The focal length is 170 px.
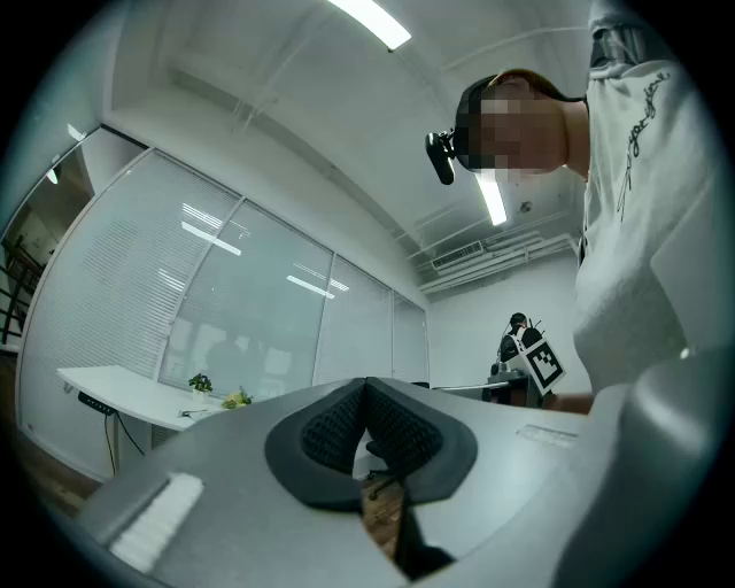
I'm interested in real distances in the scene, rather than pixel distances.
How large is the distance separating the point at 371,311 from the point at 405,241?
1.756 meters

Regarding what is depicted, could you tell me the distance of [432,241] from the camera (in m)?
2.989

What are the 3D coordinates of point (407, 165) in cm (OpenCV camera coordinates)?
(50.7, -164.3, 190.8)

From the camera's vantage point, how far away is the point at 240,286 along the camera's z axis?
43.17 inches

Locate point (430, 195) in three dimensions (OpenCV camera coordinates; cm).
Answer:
(90.8, -142.4, 225.0)

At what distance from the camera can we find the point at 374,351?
1.916 m

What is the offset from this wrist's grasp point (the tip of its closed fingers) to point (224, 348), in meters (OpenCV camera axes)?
(-0.939, 0.307, 0.802)

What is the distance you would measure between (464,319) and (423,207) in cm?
201.2

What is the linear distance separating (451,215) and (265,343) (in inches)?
117.06

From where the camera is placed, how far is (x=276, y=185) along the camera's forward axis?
151.6cm

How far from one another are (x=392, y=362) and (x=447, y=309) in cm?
165.0

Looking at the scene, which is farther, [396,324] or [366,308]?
[396,324]

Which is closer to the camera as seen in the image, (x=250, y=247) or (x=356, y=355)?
(x=250, y=247)

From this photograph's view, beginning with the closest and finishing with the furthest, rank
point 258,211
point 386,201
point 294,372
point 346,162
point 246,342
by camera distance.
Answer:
point 246,342 < point 294,372 < point 258,211 < point 346,162 < point 386,201

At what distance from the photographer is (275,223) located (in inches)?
56.48

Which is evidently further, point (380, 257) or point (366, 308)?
point (380, 257)

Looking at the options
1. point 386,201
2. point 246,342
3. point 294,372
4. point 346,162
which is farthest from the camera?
point 386,201

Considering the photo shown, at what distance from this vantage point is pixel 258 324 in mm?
1125

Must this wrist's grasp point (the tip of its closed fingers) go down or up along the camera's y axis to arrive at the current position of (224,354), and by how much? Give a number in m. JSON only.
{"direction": "down", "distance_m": 0.342}

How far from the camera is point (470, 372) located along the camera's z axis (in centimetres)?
235.3

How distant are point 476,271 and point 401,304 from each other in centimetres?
139.4

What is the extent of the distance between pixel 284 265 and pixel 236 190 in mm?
834

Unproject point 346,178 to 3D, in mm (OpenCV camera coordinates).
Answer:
(-304, -1636, 2194)

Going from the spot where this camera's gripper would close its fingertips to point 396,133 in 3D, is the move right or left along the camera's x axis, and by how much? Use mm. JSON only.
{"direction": "right", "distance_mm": 329}

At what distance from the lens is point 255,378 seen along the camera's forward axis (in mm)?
996

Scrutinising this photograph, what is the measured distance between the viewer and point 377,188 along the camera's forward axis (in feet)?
7.139

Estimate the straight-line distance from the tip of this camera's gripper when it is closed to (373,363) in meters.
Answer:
1.884
